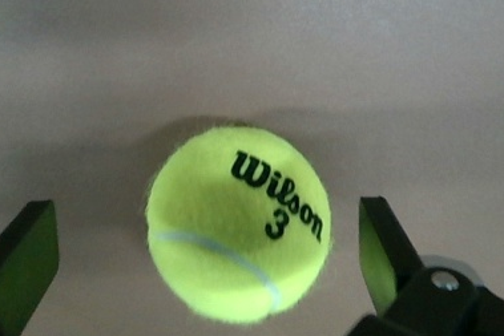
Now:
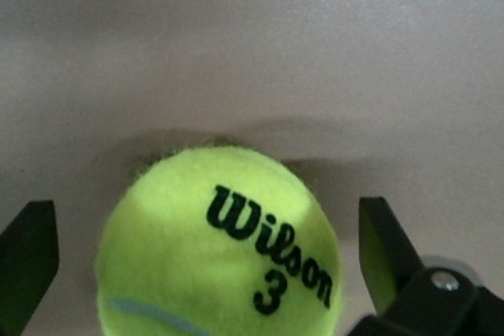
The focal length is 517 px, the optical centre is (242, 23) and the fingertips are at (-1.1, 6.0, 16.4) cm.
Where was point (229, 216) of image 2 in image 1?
[247, 172]
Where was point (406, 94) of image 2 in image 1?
[384, 89]
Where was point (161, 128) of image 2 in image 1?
[191, 113]
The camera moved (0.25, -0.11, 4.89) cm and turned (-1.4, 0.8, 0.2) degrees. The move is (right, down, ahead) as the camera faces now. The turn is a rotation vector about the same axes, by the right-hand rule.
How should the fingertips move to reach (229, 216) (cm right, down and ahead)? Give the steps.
Match in image 1: (247, 172)
Lens distortion: small
Corrected for the turn = (247, 172) rotated by (1.4, -0.8, -0.2) degrees = (240, 158)
Disparity in y = 158 - 216 = -58 px
Pixels from centre = 158 - 23 = 135 px
Depth = (focal length * move down - pixels from centre * move ahead) / disparity = (517 * (-0.11) - 135 * 4.89) / (-58) = (-56.87 - 660.15) / (-58) = -717.02 / (-58) = 12.4 cm
Right of the camera = (x - centre x) * depth / focal length = (229 - 242) * 12.4 / 517 = -0.3 cm
Down from the camera = (y - centre y) * depth / focal length = (216 - 23) * 12.4 / 517 = 4.6 cm
Offset = (right, down, depth) - fingertips = (-0.3, 4.6, 12.4) - (-1.1, 6.0, 16.4) = (0.8, -1.4, -4.0) cm
Between the fingers? maybe
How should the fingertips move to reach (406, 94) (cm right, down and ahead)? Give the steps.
Match in image 1: (384, 89)
Lens distortion: small
Corrected for the turn = (384, 89) rotated by (1.4, -0.8, -0.2) degrees = (376, 75)
Disparity in x = 376 - 406 = -30 px
Pixels from centre = 376 - 242 = 134 px
Depth = (focal length * move right - pixels from centre * move ahead) / disparity = (517 * 0.25 - 134 * 4.89) / (-30) = (129.25 - 655.26) / (-30) = -526.01 / (-30) = 17.5 cm
Right of the camera = (x - centre x) * depth / focal length = (406 - 242) * 17.5 / 517 = 5.6 cm
Down from the camera = (y - centre y) * depth / focal length = (94 - 23) * 17.5 / 517 = 2.4 cm
Offset = (right, down, depth) - fingertips = (5.6, 2.4, 17.5) - (-1.1, 6.0, 16.4) = (6.7, -3.6, 1.1) cm
Between the fingers? no
